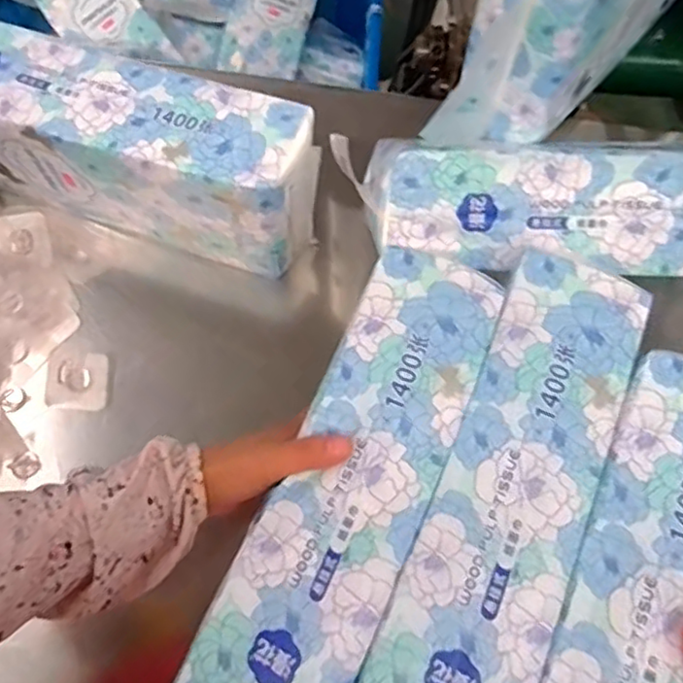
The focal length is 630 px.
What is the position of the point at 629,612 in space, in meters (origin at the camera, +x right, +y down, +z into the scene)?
(0.159, 0.149, 0.388)

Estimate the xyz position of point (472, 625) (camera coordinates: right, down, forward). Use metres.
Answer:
(0.072, 0.158, 0.382)

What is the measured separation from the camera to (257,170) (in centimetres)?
46.5

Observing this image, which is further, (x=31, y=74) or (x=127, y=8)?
(x=127, y=8)

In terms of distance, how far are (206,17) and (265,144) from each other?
84.4cm

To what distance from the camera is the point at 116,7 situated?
102.5cm

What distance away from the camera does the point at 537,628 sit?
1.276 feet

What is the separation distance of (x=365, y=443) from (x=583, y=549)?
140 millimetres

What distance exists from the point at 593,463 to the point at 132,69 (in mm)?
447

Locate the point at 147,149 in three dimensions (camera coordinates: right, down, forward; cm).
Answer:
(-15.3, -15.2, 46.9)

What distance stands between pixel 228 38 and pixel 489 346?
97.3cm

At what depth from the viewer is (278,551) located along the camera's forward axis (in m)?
0.390

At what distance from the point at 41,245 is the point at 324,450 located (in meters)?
0.380

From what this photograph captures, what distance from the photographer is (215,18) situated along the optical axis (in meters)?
1.140

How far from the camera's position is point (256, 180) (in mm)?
463

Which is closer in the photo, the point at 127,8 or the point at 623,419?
the point at 623,419

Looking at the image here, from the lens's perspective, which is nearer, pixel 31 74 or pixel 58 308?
pixel 31 74

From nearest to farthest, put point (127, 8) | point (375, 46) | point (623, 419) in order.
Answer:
point (623, 419) → point (127, 8) → point (375, 46)

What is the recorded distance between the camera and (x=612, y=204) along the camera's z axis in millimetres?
473

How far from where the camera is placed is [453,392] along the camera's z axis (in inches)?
16.58

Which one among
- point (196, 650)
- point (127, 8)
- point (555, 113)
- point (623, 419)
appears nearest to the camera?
point (196, 650)

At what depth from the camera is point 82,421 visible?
1.887 ft

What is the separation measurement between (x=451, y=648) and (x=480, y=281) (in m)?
0.226
